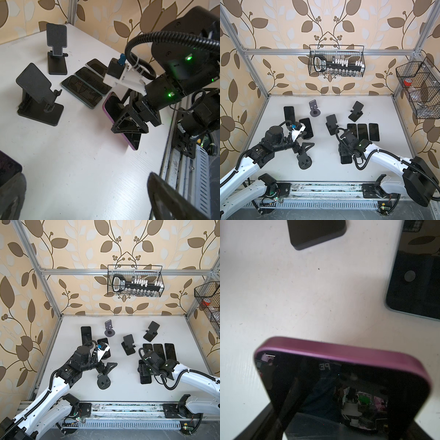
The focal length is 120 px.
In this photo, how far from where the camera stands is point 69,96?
39.9 cm

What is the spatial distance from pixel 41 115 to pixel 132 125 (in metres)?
0.244

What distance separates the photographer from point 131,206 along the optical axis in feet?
0.945

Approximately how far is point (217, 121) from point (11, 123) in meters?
0.539

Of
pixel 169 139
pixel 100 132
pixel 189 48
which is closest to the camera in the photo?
pixel 189 48

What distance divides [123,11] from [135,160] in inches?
26.13

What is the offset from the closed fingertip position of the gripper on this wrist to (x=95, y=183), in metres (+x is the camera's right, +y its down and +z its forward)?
(-0.017, 0.110, 0.191)

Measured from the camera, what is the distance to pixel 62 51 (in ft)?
1.364

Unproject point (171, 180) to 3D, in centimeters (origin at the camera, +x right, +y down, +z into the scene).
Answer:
(15.9, 17.6, 36.5)

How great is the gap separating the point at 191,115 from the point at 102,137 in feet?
0.993

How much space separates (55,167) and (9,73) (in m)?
0.336

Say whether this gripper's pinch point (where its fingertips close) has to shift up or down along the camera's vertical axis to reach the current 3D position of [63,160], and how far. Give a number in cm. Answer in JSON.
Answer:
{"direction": "down", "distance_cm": 6.3}

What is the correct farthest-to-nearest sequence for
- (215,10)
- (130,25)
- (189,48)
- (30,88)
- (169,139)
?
1. (130,25)
2. (215,10)
3. (169,139)
4. (30,88)
5. (189,48)

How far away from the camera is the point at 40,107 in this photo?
330 mm

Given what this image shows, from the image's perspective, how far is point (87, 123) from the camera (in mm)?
366

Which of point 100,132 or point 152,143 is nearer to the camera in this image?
point 100,132

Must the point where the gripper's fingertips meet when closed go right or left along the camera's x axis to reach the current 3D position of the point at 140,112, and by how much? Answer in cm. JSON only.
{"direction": "right", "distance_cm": 7.4}

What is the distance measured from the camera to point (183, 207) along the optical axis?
0.230 feet

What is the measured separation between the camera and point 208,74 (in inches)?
8.44

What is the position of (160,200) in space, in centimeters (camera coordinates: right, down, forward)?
(3.1, 5.4, 8.6)

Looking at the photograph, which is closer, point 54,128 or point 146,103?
point 146,103

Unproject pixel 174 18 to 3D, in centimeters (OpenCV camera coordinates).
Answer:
(27.1, -37.5, 59.7)

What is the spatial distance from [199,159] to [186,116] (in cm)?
12.8

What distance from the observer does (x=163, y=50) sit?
0.609ft

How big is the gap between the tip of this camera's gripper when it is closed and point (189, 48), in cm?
17.8

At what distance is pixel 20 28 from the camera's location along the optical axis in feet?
1.620

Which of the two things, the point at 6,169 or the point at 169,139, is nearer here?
the point at 6,169
